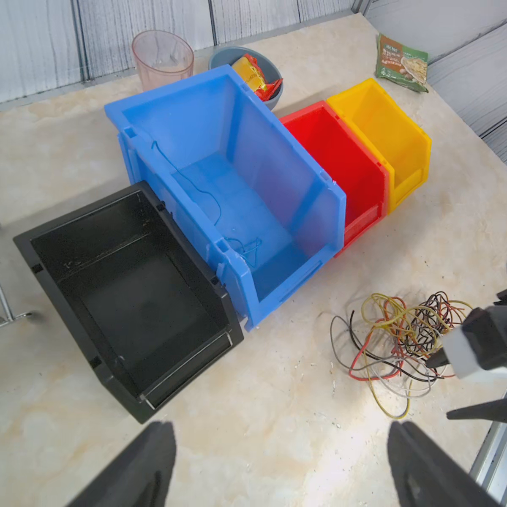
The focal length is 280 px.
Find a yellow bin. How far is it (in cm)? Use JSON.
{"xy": [397, 141], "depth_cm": 47.0}
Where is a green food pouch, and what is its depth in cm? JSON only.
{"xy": [400, 62], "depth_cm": 63.0}
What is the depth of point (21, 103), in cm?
35.9
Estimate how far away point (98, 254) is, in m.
0.31
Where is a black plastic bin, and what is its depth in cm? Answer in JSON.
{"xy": [138, 296], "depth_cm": 31.2}
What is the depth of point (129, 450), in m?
0.08
